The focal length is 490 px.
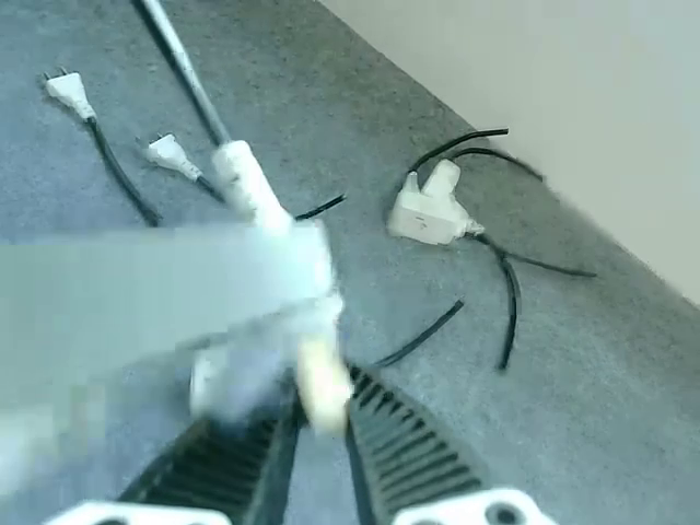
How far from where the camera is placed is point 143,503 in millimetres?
77

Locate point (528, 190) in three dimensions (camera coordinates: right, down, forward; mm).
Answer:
(156, -69, 463)

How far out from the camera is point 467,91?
0.472m

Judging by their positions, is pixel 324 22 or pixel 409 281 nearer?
pixel 409 281

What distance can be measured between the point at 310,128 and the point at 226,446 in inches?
14.49

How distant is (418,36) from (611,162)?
0.707 feet

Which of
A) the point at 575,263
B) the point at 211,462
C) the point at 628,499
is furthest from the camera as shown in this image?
the point at 575,263

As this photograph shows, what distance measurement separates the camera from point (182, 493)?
8.0cm

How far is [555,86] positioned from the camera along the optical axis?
40.9cm

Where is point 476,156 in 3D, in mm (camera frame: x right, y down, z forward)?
(108, -102, 470)

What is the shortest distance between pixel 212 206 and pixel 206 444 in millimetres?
284

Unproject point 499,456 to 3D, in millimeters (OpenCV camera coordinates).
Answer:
(87, 123, 317)

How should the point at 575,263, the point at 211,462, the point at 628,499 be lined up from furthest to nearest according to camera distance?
the point at 575,263, the point at 628,499, the point at 211,462

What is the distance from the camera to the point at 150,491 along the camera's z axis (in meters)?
0.080

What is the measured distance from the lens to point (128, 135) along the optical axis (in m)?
0.365

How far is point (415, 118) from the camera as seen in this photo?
47.5cm

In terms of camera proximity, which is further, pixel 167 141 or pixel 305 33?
pixel 305 33

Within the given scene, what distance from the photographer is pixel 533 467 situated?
320 mm

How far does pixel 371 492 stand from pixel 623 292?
1.349 ft

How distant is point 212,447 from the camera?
91 millimetres

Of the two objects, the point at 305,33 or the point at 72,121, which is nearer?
the point at 72,121

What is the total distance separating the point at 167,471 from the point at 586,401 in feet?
1.122

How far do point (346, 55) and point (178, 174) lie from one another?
233 millimetres
